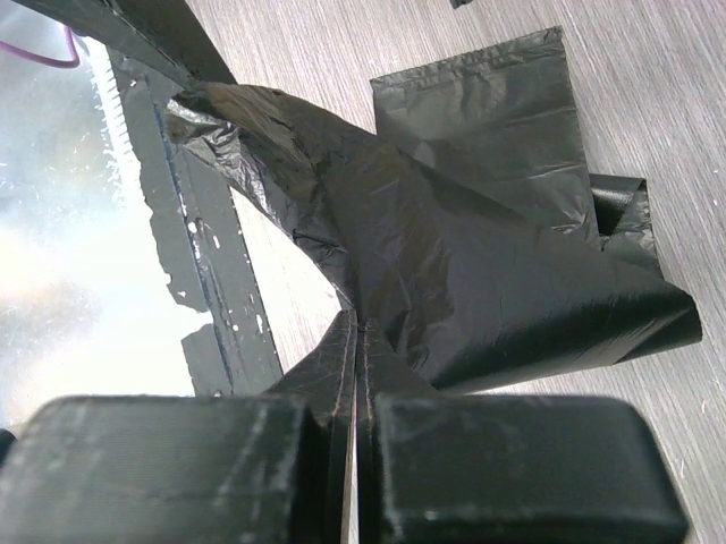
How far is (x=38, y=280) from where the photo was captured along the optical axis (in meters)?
0.536

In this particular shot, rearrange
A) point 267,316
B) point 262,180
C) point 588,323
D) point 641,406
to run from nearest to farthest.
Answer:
point 262,180
point 588,323
point 641,406
point 267,316

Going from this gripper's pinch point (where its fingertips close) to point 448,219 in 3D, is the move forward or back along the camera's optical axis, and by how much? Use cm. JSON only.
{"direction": "forward", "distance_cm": 4.5}

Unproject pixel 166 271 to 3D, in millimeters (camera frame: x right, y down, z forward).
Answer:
(-210, 0, 468)

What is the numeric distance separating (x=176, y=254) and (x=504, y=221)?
1.200ft

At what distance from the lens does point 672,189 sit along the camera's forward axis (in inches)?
12.47

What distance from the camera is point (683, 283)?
12.38 inches

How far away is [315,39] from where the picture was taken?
41.2 centimetres

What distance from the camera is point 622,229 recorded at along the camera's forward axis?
32.2 centimetres

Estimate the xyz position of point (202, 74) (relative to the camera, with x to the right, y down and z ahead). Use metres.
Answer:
(-0.056, -0.068, 0.152)

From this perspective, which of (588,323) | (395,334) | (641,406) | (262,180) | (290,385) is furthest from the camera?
(641,406)

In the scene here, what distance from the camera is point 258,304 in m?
0.433

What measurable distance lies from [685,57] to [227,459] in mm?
406

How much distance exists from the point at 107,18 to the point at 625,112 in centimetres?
33.7

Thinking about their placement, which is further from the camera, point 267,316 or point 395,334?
point 267,316

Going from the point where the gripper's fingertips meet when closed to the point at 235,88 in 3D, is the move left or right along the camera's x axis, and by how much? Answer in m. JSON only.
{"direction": "left", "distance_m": 0.043}

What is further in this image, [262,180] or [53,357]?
[53,357]

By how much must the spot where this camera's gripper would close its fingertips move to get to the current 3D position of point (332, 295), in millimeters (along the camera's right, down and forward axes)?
(-26, 4, 258)

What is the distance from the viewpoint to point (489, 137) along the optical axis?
35.7 cm

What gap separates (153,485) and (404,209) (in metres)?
0.163

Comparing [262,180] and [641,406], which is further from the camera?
[641,406]

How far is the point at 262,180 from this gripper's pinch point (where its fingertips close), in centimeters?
5.6

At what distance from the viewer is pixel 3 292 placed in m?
0.557

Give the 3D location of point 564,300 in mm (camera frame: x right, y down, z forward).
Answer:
(91, 13, 201)

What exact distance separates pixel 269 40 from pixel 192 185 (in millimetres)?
163

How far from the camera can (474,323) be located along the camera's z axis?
181mm

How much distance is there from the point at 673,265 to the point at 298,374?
32.6 centimetres
